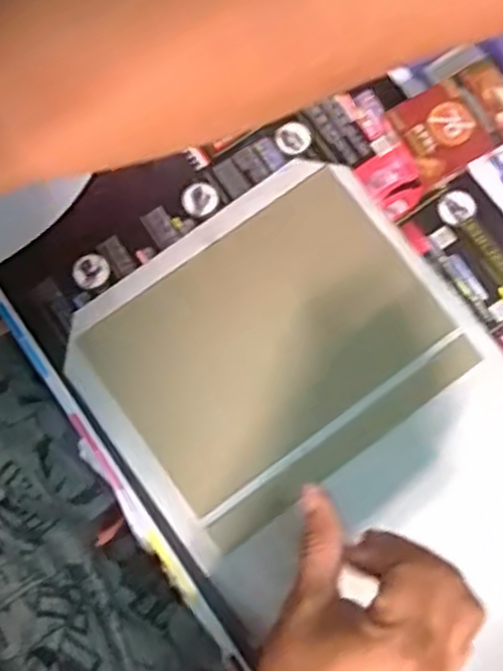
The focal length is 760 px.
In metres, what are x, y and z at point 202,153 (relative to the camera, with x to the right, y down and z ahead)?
(-0.034, -0.126, 0.532)

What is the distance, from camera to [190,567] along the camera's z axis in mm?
478

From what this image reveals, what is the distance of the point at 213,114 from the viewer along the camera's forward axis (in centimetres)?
28.4

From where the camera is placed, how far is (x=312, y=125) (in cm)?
54.1

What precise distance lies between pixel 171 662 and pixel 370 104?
40.8 centimetres

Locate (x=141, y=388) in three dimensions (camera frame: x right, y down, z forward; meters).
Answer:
(-0.074, 0.035, 0.511)

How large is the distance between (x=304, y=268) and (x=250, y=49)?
0.257 metres

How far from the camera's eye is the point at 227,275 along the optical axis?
51.6 centimetres

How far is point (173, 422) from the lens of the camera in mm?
507

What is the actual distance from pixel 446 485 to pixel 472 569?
55 mm

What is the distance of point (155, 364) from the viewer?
0.514 meters

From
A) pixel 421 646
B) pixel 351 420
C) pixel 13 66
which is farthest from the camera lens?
pixel 351 420

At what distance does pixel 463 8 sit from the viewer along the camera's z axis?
265 mm

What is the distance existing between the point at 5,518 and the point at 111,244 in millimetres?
201

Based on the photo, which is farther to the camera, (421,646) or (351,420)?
(351,420)

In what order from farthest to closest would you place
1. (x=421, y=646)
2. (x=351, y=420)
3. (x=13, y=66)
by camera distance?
(x=351, y=420), (x=421, y=646), (x=13, y=66)

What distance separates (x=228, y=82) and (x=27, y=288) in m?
0.296

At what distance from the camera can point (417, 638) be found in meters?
0.336

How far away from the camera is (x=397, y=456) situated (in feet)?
1.590

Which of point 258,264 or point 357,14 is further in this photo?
point 258,264

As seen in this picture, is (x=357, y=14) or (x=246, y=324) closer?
(x=357, y=14)

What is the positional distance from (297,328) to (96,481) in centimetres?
18.9

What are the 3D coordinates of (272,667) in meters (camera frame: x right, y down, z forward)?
(0.010, 0.153, 0.352)
